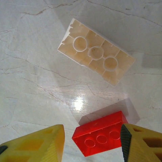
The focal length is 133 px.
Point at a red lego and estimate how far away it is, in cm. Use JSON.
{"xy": [100, 133], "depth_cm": 14.7}
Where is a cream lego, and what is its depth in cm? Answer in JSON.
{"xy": [96, 51], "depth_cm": 12.1}
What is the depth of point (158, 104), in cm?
14.6
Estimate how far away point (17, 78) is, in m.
0.17
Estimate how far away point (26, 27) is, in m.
0.14
